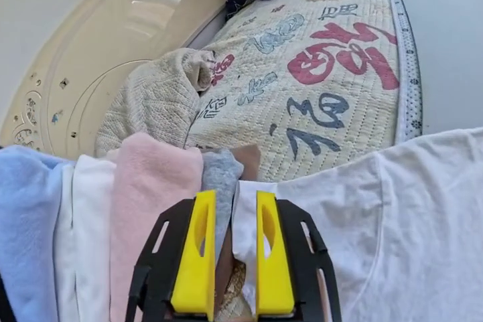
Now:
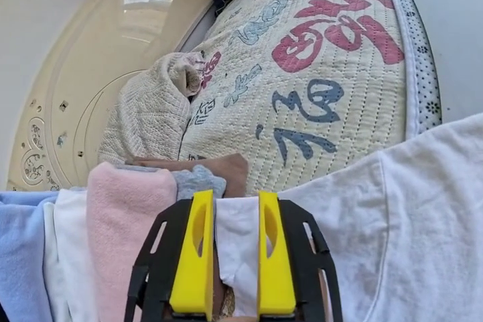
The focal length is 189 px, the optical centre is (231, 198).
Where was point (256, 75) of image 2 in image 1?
[271, 82]
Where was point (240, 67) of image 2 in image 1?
[253, 72]
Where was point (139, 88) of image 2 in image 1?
[147, 76]
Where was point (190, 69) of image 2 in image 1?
[204, 66]
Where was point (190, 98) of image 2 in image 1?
[199, 93]
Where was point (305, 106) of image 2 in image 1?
[316, 113]
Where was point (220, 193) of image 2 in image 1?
[238, 176]
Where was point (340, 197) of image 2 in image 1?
[344, 184]
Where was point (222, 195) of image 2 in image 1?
[240, 178]
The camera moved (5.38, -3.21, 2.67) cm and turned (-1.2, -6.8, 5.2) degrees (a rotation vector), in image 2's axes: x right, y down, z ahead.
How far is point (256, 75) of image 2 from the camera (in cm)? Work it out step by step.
Same point in image 1: (271, 82)
Lens distortion: too large to triangulate
Depth ≈ 29.9 cm
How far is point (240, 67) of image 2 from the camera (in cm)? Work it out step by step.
Same point in image 1: (253, 72)
Lens distortion: too large to triangulate
Depth ≈ 35.1 cm
